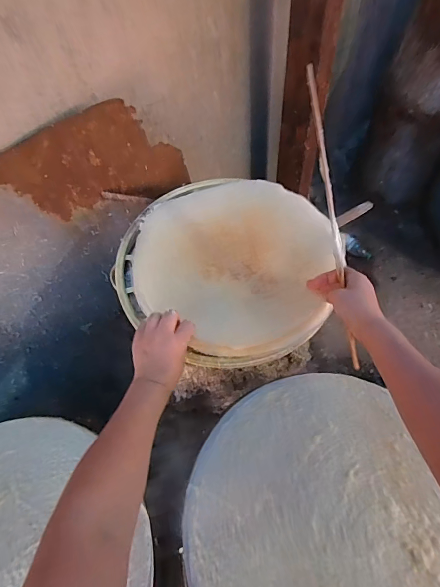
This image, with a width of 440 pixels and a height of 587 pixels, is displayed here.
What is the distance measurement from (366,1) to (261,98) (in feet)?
2.379

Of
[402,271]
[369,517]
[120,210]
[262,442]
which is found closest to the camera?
[369,517]

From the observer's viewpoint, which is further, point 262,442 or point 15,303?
point 15,303

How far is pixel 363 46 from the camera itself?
158.2cm

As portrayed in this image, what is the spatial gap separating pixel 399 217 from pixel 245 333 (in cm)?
143.7

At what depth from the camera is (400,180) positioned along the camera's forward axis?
1.587 metres

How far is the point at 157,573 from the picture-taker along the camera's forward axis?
441 millimetres

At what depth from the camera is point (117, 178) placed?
792 millimetres

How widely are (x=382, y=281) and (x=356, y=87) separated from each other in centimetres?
93.1

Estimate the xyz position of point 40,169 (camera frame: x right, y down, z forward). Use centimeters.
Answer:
(-34.4, -23.8, 69.1)

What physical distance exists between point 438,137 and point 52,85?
1.471 meters

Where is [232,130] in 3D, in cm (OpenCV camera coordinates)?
(4.0, -52.0, 115.3)

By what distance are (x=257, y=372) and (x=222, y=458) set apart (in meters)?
0.203

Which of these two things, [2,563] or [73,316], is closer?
[2,563]

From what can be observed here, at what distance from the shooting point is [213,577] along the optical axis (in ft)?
1.385

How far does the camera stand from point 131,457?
37.7cm

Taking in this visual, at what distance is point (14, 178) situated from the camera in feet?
2.199

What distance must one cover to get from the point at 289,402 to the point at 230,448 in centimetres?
10.6

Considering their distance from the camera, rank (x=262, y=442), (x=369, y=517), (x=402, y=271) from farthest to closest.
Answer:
(x=402, y=271) > (x=262, y=442) > (x=369, y=517)

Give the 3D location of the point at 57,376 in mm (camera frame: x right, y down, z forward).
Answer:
(-450, 230, 1002)

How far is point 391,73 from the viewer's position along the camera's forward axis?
1385 millimetres

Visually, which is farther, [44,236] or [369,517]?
[44,236]

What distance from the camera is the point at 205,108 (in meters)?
1.006
